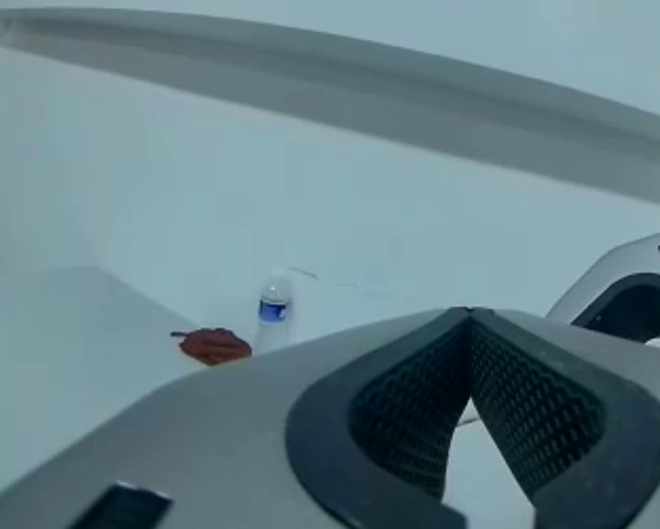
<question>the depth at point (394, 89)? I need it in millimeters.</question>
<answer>Roughly 574 mm from the viewpoint.</answer>
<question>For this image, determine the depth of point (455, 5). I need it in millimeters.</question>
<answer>Approximately 369 mm.</answer>
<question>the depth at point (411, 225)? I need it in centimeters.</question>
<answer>Point (411, 225) sits about 63.3 cm away.</answer>
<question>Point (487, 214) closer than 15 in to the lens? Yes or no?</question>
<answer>No</answer>
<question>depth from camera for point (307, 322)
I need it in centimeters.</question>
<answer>Its depth is about 77.5 cm.</answer>
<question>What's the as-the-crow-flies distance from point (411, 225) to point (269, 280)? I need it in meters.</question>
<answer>Somewhere around 0.343 m.</answer>
